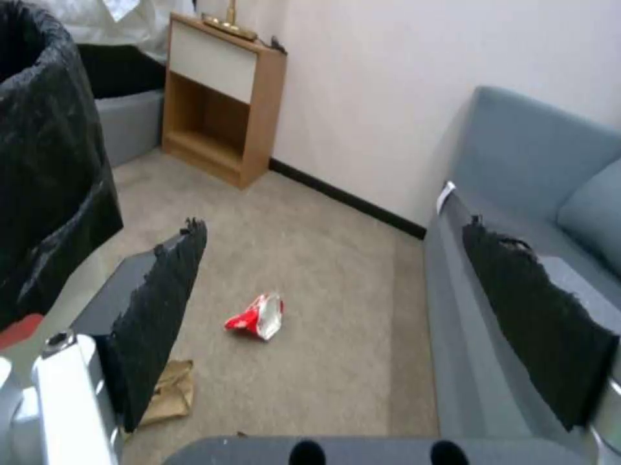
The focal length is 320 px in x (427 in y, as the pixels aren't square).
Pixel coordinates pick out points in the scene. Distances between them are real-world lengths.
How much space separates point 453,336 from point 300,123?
108.6 centimetres

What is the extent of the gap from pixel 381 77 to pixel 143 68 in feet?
3.24

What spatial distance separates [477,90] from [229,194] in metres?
1.05

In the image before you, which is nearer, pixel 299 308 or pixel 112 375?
pixel 112 375

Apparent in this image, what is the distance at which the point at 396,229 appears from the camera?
1.54 meters

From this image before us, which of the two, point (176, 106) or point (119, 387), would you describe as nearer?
point (119, 387)

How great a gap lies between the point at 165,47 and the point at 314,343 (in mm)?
1103

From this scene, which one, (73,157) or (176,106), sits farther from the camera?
(176,106)

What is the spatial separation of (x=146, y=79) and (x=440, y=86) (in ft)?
4.00

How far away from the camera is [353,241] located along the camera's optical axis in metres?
1.31

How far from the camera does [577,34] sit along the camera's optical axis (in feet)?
3.90

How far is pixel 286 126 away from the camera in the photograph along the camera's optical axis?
157.2cm

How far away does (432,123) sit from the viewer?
4.577 feet

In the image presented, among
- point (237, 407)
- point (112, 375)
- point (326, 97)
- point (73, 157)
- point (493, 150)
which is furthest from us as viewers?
point (326, 97)

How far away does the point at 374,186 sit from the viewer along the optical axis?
1528mm

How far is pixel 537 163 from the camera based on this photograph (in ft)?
3.86

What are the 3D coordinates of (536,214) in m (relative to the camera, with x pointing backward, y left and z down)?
(-1.193, -0.845, -0.056)

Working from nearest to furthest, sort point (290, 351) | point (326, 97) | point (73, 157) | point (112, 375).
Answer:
point (112, 375)
point (73, 157)
point (290, 351)
point (326, 97)

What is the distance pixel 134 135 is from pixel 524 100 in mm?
1486

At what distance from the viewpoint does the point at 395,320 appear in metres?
0.99

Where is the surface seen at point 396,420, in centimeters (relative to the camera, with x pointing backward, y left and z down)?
(-71.2, -18.8, 31.5)

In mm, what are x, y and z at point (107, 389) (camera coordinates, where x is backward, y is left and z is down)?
(-70, 46, 26)

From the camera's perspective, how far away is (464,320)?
26.44 inches
